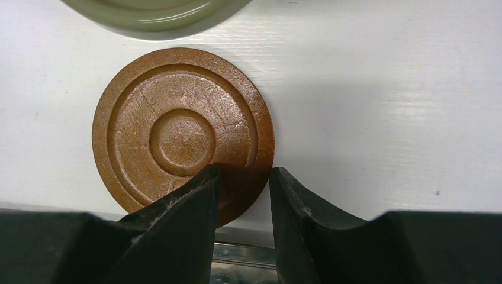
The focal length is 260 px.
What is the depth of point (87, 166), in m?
0.164
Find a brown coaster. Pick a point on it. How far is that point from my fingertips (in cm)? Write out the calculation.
Where the fingertips would meet: pixel (244, 172), depth ≈ 14.9 cm
Brown coaster: pixel (182, 116), depth ≈ 14.8 cm
Ahead = object depth - fingertip depth = 14.8 - 14.9 = -0.1 cm
Right of the fingertips ≈ -3.6 cm
Down from the fingertips ≈ -3.2 cm
Total distance = √(ahead² + right² + down²) = √((-0.1)² + (-3.6)² + (-3.2)²) = 4.8 cm
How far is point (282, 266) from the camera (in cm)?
10.4
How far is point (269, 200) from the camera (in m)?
0.156
